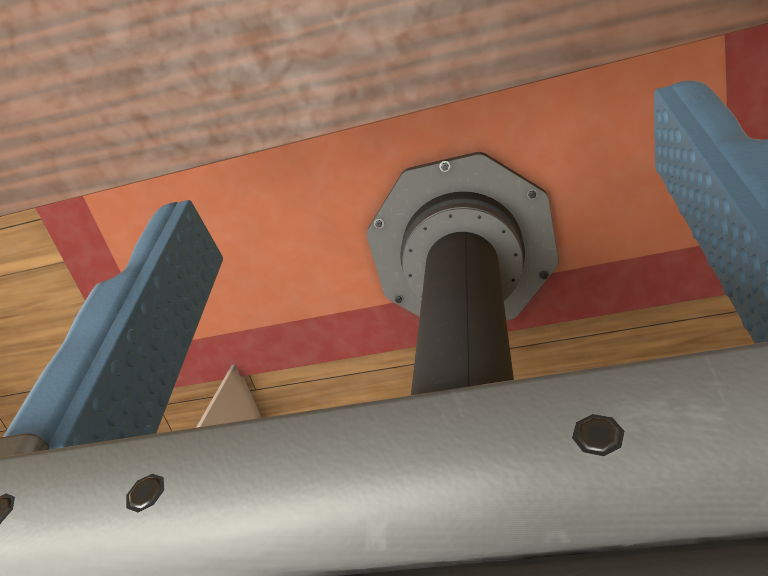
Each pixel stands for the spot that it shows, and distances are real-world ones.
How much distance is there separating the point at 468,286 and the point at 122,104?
2.275ft

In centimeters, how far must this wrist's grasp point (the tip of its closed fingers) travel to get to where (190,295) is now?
6.0

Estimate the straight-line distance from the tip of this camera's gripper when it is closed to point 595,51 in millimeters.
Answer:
553

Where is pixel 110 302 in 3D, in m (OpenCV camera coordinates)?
(-0.056, 0.003, 0.129)

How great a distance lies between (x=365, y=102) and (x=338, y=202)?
0.886 metres

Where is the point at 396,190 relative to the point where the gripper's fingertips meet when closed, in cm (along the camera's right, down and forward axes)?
(2.3, -20.8, 134.2)

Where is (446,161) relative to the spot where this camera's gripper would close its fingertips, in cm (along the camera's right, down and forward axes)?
(13.8, -26.8, 129.5)

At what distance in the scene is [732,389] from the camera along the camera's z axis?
0.199ft

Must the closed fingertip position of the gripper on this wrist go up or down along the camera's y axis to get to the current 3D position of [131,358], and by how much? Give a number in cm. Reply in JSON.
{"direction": "down", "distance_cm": 3.9}

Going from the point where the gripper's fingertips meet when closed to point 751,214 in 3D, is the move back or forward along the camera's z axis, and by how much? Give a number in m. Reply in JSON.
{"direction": "back", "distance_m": 0.055}

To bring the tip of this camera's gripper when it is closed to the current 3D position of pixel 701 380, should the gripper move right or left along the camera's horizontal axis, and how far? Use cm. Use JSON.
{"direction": "right", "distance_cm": 2.4}

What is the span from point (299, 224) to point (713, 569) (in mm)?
1570

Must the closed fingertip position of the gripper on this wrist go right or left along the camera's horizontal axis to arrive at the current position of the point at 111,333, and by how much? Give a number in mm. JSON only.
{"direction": "left", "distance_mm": 61}

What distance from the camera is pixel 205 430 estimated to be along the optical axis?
7.7cm

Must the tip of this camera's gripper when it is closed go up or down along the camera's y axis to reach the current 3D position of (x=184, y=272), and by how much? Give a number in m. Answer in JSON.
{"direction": "down", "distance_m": 0.022}

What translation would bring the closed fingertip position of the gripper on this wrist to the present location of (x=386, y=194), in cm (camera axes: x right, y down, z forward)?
(-0.1, -20.3, 137.5)

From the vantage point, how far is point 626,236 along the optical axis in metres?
1.511

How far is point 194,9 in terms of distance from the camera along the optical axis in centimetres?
64.5

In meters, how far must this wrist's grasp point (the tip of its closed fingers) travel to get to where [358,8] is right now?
0.540

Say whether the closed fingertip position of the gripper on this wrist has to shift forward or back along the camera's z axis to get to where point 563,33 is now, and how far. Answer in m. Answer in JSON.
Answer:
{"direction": "forward", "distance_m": 0.465}
